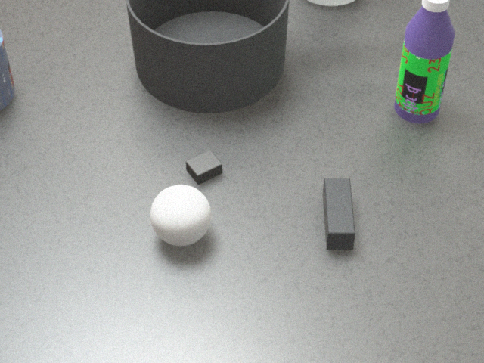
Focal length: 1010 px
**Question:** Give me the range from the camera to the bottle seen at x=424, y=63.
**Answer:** about 117cm

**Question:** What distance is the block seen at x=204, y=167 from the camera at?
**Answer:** about 118cm

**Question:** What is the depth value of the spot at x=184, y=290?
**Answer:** about 108cm

